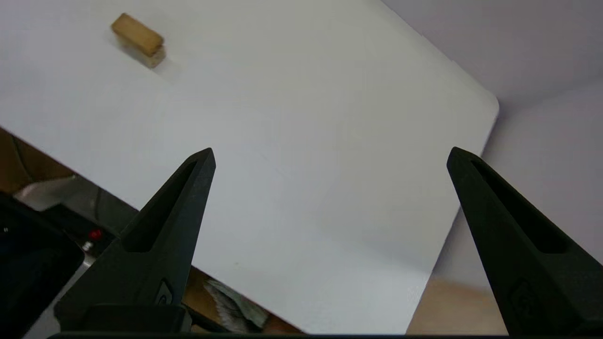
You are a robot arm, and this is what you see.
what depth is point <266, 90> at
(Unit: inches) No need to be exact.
Looks like 20 in.

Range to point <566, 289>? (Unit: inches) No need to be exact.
Approximately 3 in.

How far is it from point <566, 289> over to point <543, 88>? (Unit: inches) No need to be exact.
Looks like 25 in.

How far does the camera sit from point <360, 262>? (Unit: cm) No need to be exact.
Roughly 50 cm from the viewpoint.

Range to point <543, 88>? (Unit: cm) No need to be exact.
Looks like 54 cm.

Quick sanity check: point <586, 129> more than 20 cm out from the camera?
Yes.

